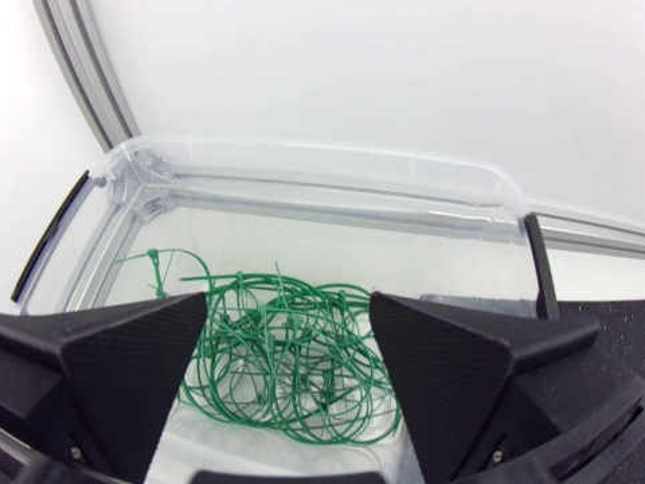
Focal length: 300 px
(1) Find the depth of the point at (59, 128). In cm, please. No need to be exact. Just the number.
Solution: 22
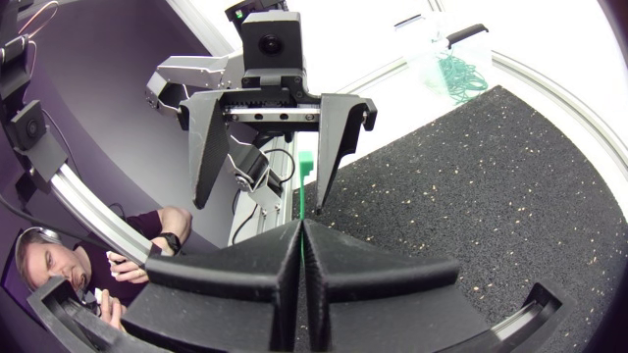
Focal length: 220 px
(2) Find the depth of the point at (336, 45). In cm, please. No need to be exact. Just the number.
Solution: 68
